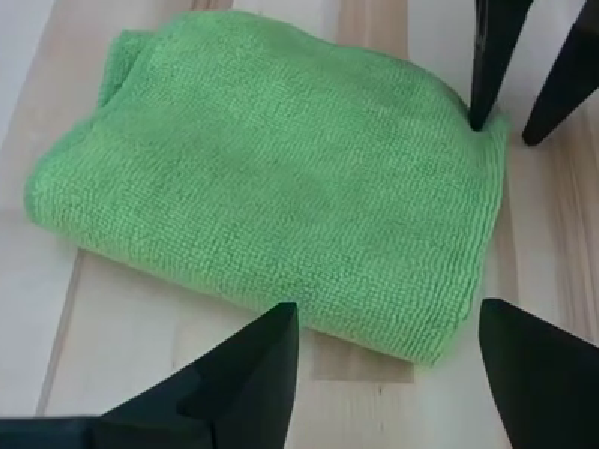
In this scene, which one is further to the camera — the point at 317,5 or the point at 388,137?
the point at 317,5

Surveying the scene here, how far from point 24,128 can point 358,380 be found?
183 mm

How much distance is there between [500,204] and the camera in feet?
0.618

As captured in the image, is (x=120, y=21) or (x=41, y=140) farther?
(x=120, y=21)

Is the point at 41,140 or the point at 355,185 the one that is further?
the point at 41,140

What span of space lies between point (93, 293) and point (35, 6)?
16.0cm

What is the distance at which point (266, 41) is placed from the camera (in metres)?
0.215

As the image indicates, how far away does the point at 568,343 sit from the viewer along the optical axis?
0.077m

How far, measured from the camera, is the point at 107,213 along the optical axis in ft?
0.587

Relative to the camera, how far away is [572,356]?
0.234ft

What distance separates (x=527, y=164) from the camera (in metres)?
0.217

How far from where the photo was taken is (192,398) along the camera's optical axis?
6.4 cm

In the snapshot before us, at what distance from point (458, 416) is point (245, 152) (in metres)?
0.129

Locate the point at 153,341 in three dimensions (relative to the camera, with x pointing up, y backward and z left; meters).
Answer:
(-0.044, -0.188, 0.055)

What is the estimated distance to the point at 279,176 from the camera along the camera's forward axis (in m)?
0.191

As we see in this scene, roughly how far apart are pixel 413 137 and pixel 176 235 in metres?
0.102

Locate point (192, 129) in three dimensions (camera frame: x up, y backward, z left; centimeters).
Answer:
(3.7, -19.6, 4.1)

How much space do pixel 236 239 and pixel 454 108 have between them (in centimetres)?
11.1

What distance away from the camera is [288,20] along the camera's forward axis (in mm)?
255

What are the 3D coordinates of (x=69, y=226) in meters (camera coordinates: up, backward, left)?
(-0.001, -0.180, 0.081)

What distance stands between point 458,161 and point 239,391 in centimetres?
15.6

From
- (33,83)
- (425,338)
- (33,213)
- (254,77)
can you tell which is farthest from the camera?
(33,83)

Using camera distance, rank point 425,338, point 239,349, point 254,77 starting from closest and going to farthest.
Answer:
1. point 239,349
2. point 425,338
3. point 254,77
